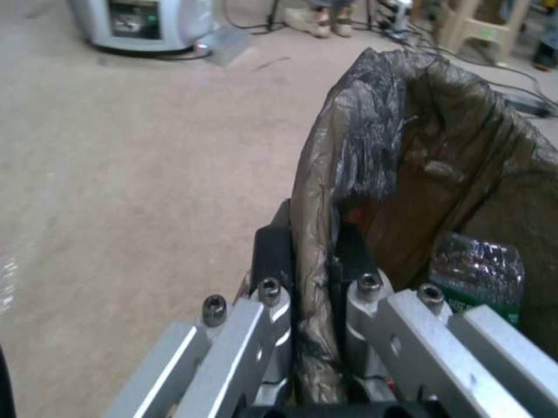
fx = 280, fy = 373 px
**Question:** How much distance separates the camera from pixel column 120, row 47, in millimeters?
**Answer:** About 1006 mm

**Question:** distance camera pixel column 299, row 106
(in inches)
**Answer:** About 38.5 in

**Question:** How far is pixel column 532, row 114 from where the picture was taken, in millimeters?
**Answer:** About 1168 mm

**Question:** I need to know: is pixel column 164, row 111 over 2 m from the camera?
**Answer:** Nope

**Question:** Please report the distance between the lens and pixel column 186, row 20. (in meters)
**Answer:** About 1.023 m

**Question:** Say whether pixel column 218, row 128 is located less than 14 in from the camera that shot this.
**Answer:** Nope

